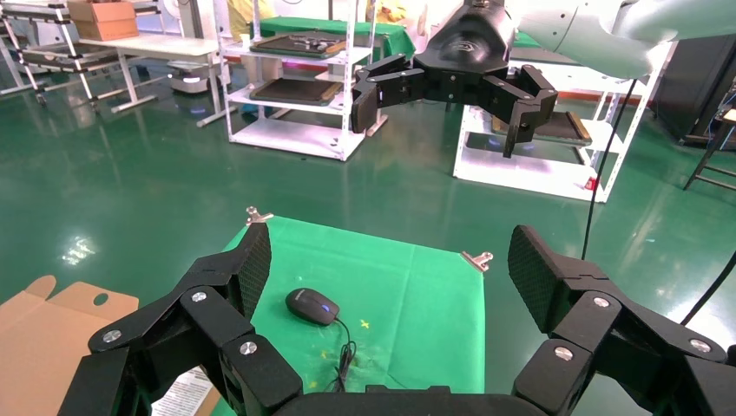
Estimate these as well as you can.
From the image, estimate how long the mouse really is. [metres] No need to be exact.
0.1
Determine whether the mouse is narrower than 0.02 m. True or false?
false
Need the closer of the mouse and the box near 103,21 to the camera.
mouse
